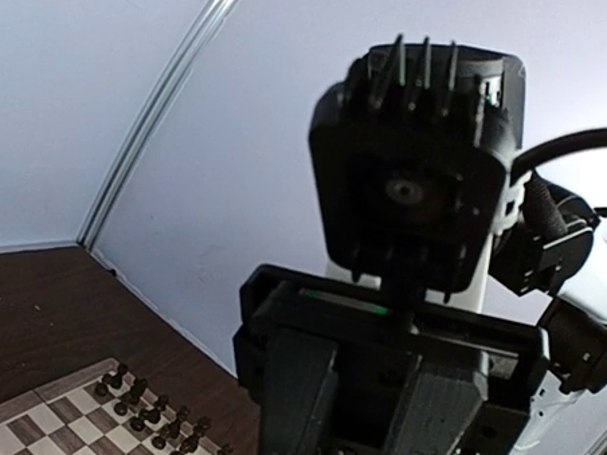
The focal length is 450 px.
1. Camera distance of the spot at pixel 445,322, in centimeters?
~13.6 centimeters
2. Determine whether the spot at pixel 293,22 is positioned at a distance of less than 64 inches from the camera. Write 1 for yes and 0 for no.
1
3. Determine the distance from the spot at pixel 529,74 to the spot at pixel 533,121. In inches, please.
~3.1 inches
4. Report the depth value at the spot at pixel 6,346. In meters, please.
~0.448 meters
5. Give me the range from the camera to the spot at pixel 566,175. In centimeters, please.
~62.8 centimeters
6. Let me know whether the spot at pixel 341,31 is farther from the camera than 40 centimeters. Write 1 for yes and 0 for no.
1
